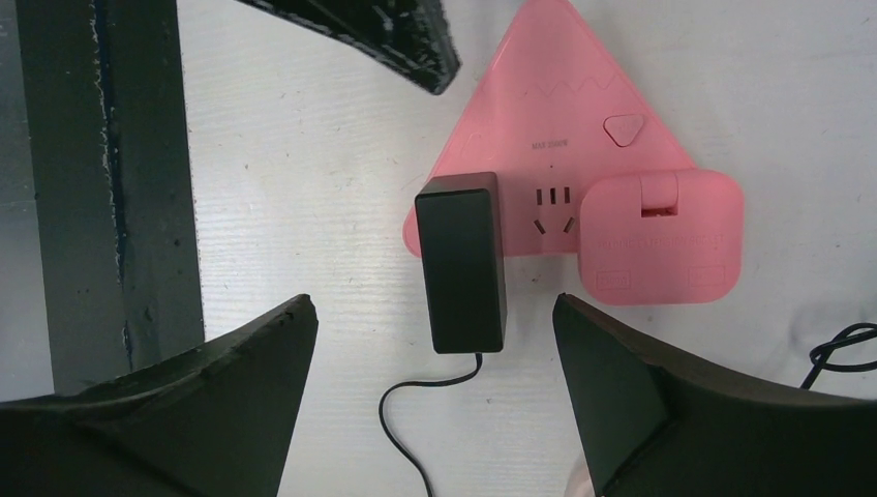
A person stands in front of the camera, facing it. Which of their hands, right or left, is nearer to the pink square adapter?
(A) left
(B) right
A
When the pink square adapter is dragged toward the photo's centre, which side of it leads, right or left?
(A) left
(B) right
A
